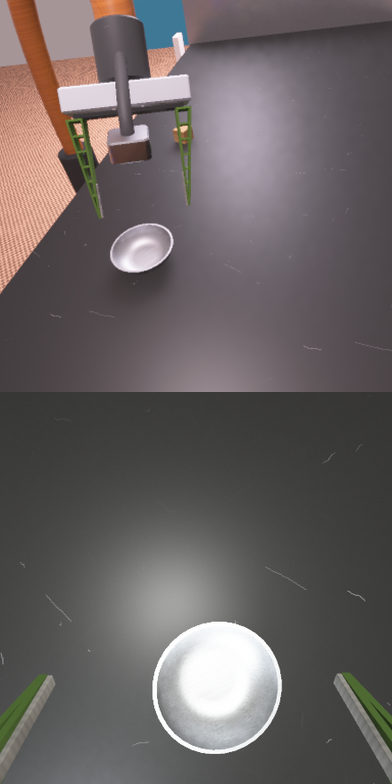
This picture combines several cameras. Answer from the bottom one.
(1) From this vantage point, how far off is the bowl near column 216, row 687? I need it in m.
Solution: 0.233 metres
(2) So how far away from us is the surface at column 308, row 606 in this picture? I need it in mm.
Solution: 247 millimetres
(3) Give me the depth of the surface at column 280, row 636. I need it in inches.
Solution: 9.6 inches
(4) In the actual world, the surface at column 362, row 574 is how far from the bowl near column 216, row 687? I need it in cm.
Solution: 17.3 centimetres
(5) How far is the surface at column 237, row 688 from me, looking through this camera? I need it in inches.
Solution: 9.3 inches
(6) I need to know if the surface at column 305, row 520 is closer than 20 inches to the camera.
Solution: yes
